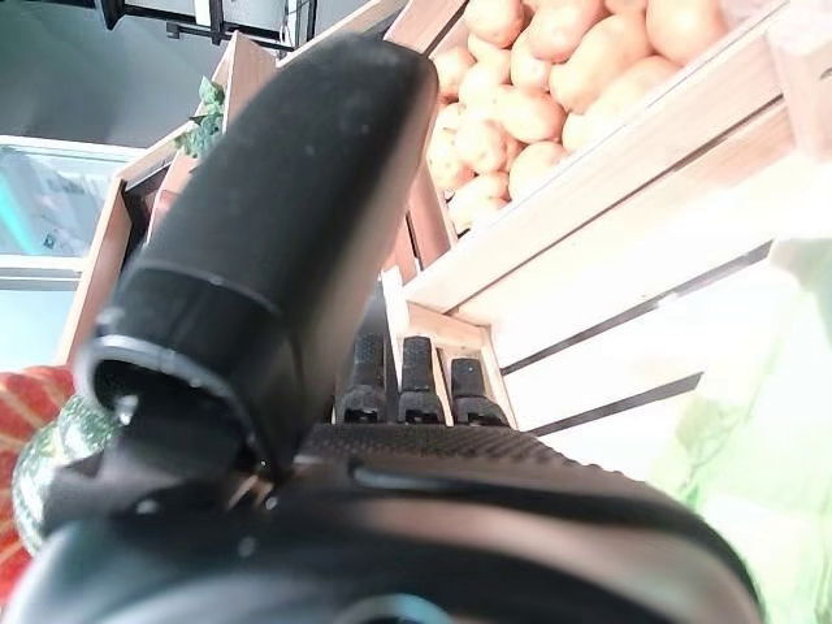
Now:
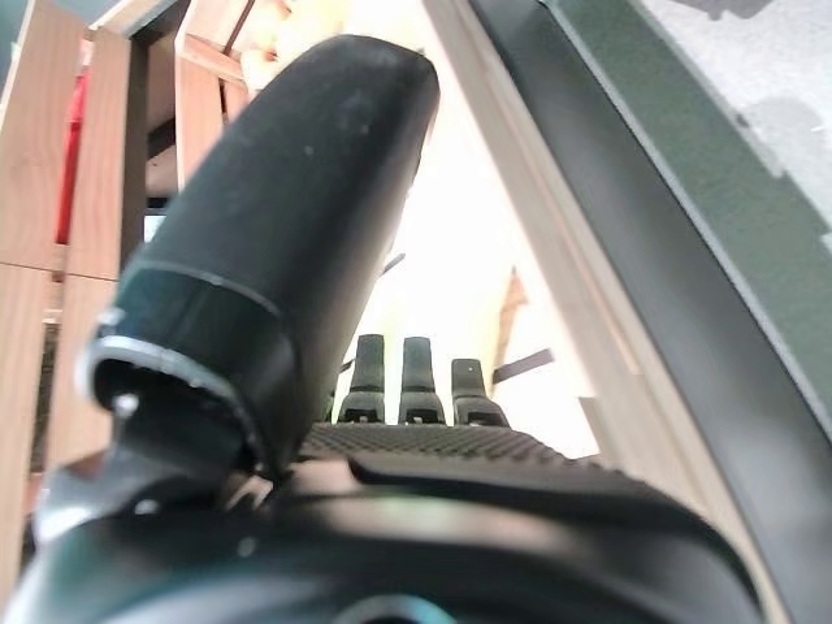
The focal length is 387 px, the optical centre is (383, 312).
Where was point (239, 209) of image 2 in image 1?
on the gripper
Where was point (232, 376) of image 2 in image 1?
on the gripper
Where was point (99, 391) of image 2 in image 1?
on the gripper
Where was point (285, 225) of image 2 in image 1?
on the gripper
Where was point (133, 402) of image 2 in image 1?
on the gripper
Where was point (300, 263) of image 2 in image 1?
on the gripper
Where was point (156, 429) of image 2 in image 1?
on the gripper
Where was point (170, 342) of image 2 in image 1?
on the gripper
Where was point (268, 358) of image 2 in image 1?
on the gripper
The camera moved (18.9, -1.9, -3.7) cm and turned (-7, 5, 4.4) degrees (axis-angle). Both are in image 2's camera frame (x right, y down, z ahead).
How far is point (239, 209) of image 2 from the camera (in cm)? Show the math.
Same point in image 1: it moves with the camera, so can't triangulate
Estimated depth ≈ 6.0 cm
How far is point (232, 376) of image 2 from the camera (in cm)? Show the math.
Same point in image 1: it moves with the camera, so can't triangulate
Estimated depth ≈ 5.2 cm
